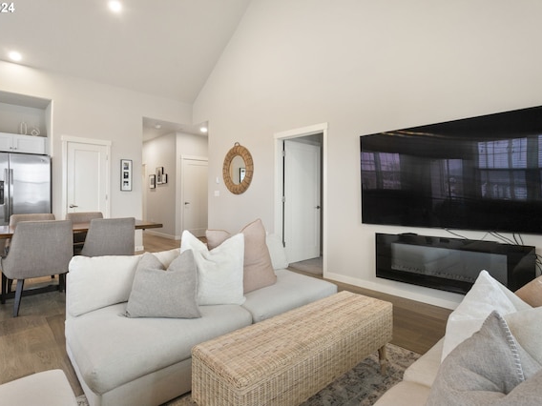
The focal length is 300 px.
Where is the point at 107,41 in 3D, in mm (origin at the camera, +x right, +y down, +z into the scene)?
(-2621, -2594, 4869)

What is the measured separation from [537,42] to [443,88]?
740 millimetres

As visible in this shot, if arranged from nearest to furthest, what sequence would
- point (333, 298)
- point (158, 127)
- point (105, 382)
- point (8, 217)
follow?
point (105, 382) < point (333, 298) < point (8, 217) < point (158, 127)

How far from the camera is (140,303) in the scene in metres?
1.74

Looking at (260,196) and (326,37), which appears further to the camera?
(260,196)

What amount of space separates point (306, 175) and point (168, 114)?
3.35m

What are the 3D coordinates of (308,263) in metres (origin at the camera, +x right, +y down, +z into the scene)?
(0.62, 1.00, 4.92)

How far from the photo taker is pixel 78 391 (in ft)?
5.68

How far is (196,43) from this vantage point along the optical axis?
210 inches

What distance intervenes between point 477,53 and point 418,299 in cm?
250

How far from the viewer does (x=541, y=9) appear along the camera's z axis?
242 cm

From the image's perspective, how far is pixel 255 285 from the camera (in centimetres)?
231

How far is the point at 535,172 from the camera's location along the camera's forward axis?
241 cm

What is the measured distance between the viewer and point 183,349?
5.13 feet

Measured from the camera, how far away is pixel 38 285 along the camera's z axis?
3629 mm

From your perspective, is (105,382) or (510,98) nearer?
(105,382)

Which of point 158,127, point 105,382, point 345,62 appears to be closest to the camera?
point 105,382

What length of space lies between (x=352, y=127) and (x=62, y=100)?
4875 mm

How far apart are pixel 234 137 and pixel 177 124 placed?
6.09ft

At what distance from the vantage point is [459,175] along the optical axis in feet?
9.28

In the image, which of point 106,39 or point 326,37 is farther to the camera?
point 106,39

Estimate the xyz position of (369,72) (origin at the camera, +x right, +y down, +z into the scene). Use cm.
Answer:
(117, -155, 354)

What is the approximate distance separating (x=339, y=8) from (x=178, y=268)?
3.79m
